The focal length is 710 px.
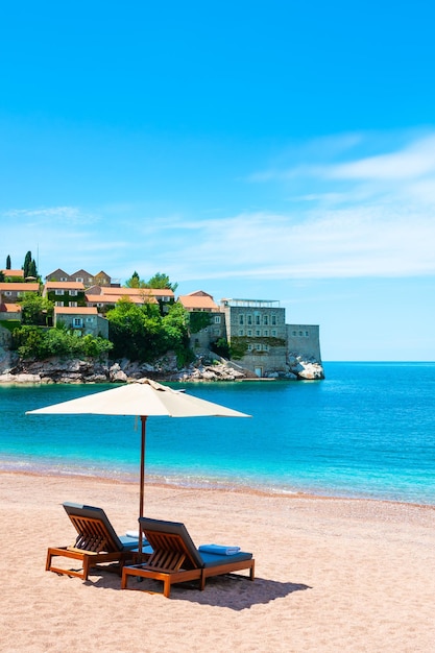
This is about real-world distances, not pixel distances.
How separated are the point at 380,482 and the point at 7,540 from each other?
14.5m

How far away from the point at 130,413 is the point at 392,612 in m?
3.56

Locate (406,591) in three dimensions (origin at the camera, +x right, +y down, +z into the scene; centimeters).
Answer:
(228, 320, 852)

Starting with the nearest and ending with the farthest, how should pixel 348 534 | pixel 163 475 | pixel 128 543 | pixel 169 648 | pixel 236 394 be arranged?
1. pixel 169 648
2. pixel 128 543
3. pixel 348 534
4. pixel 163 475
5. pixel 236 394

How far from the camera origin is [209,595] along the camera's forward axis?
7.93m

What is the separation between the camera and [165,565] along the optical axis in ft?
26.1

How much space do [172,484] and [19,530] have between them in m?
9.62

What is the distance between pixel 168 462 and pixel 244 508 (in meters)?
9.89

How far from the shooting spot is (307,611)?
295 inches

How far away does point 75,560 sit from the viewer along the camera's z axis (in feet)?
30.9

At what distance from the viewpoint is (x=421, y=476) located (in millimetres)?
23484

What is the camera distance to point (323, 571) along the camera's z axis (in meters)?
9.45

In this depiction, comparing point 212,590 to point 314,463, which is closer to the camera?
point 212,590

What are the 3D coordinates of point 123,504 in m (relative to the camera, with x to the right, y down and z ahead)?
(-2.12, 4.02, 15.96)

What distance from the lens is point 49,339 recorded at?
257ft

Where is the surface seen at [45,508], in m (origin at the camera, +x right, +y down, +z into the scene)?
(-3.46, 3.66, 14.23)

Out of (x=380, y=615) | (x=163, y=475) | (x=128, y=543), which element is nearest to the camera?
(x=380, y=615)

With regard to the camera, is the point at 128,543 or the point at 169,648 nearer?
the point at 169,648

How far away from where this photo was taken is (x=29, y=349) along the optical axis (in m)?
78.4

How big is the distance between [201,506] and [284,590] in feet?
25.7

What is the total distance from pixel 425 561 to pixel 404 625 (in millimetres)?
3715

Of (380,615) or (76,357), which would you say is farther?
(76,357)

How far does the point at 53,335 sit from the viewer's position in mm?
78938
